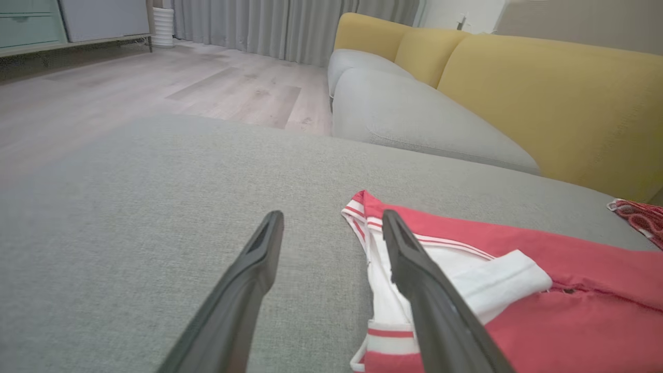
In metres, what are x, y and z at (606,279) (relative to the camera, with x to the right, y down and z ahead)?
(0.278, 0.083, 0.239)

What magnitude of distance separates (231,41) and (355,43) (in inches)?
70.65

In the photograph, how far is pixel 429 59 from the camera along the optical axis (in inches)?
66.75

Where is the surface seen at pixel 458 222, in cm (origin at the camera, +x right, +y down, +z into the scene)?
(13.9, 2.7, 27.4)

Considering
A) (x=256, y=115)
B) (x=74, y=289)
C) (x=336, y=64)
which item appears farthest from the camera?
(x=336, y=64)

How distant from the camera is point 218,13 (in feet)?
10.133

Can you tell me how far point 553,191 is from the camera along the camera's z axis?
0.436 metres

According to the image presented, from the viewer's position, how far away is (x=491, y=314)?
0.182 m

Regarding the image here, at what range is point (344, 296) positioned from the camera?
19.6 cm

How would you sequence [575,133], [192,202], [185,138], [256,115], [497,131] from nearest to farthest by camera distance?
[192,202], [185,138], [575,133], [497,131], [256,115]

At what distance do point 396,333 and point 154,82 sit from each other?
2.115 metres

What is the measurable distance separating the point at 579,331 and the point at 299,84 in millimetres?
2479

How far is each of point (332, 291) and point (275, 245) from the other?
123 mm

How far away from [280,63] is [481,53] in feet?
8.176

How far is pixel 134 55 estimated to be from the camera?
2.127 m

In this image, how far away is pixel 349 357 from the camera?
16.6cm

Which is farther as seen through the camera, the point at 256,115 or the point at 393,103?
the point at 256,115

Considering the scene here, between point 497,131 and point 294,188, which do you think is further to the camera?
point 497,131

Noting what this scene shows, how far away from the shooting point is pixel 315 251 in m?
0.223

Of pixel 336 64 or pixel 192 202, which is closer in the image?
pixel 192 202

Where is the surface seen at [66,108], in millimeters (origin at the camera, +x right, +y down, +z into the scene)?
(-1267, -427, 1136)

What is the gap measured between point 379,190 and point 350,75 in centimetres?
119.9

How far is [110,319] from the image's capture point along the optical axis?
0.156 m
